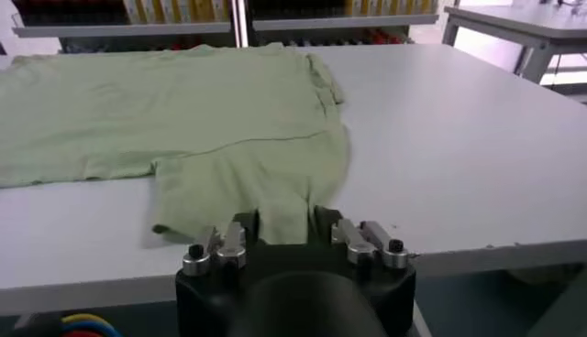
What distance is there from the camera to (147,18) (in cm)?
149.2

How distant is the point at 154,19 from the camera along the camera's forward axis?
1.499 meters

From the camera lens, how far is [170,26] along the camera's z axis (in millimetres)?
1474

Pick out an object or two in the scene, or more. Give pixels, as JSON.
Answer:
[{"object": "cloth", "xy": [184, 110]}]

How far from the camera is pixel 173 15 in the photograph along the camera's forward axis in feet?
4.894

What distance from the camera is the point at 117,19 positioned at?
150.5 centimetres
